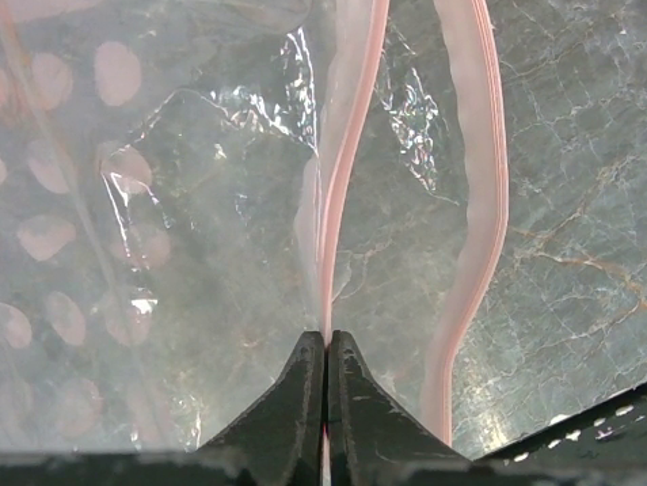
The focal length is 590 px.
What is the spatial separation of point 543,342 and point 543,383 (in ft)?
0.08

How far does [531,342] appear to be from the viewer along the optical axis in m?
0.33

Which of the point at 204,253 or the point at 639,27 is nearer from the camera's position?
the point at 204,253

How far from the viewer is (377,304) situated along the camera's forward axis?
0.32m

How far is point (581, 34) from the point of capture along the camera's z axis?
1.106ft

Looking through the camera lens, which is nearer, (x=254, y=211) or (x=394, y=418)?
(x=394, y=418)

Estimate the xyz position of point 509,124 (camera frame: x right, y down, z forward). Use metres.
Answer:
(0.105, -0.067, 0.332)

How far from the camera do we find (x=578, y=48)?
1.104 feet

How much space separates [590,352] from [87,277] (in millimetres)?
281

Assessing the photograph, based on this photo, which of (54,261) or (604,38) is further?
(604,38)

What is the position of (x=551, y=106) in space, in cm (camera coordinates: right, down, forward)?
(13.0, -7.7, 33.4)

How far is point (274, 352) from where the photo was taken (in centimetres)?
32.1

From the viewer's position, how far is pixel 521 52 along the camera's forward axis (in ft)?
1.10

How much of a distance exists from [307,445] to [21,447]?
0.28 m

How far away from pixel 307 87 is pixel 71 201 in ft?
0.45

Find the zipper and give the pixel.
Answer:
[343,150]

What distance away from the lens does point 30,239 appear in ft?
1.00

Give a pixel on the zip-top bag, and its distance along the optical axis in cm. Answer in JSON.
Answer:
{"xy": [22, 217], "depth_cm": 30.6}

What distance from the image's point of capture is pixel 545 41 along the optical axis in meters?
0.34
